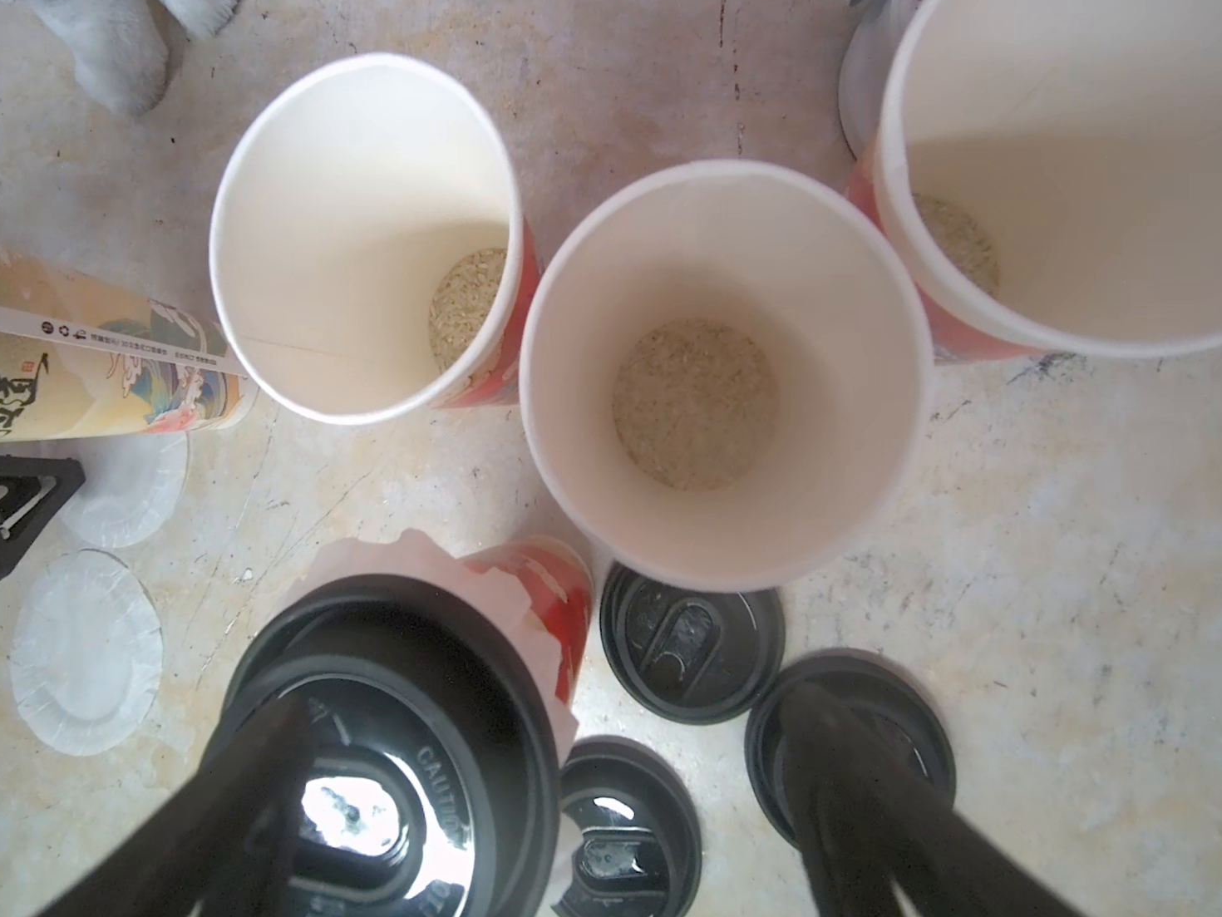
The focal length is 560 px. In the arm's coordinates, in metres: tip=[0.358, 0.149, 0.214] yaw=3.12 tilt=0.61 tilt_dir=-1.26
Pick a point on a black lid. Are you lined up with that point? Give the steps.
Black lid: pixel (693, 648)
Where the gripper would land if lowered vertically: (625, 576)
Gap right in the picture ≈ 0.032 m
Gap up in the picture ≈ -0.030 m
Picture right, in the arm's axes = (cos(yaw), sin(yaw)) = (cos(3.12), sin(3.12)) = (-1.000, 0.022)
Picture up, in the arm's axes = (-sin(yaw), cos(yaw)) = (-0.022, -1.000)
Move = gap right * picture right + gap up * picture up = 0.032 * (-1.000, 0.022) + (-0.030) * (-0.022, -1.000) = (-0.031, 0.031) m
Target = tip + move = (0.358, 0.149) + (-0.031, 0.031) = (0.327, 0.180) m
Length of the move = sqrt((-0.031)^2 + 0.031^2) = 0.044 m
Lined up (within 0.02 m)? 0.044 >= 0.02, so no
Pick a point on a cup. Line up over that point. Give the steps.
Cup: pixel (366, 188)
Where the gripper would land if lowered vertically: (625, 576)
Gap right in the picture ≈ -0.076 m
Gap up in the picture ≈ 0.132 m
Picture right, in the arm's axes = (cos(yaw), sin(yaw)) = (cos(3.12), sin(3.12)) = (-1.000, 0.022)
Picture up, in the arm's axes = (-sin(yaw), cos(yaw)) = (-0.022, -1.000)
Move = gap right * picture right + gap up * picture up = -0.076 * (-1.000, 0.022) + 0.132 * (-0.022, -1.000) = (0.073, -0.134) m
Target = tip + move = (0.358, 0.149) + (0.073, -0.134) = (0.431, 0.015) m
Length of the move = sqrt(0.073^2 + (-0.134)^2) = 0.153 m
Lined up already (within 0.02 m)? 0.153 >= 0.02, so no
